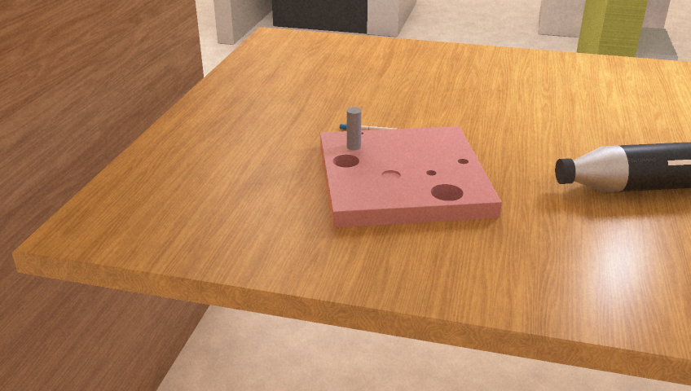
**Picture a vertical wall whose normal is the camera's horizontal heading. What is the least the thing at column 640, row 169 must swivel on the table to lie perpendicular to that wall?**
84 degrees

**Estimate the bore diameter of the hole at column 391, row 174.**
1 in

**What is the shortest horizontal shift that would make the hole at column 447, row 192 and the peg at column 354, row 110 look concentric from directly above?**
6 in

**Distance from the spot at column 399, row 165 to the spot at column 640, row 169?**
11 in

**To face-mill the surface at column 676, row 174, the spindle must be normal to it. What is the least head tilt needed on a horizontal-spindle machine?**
8 degrees

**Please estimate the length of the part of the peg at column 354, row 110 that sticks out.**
2 in

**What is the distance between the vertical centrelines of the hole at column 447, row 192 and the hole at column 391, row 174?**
3 in

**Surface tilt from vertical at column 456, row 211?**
0 degrees

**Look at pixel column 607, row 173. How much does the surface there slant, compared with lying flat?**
72 degrees

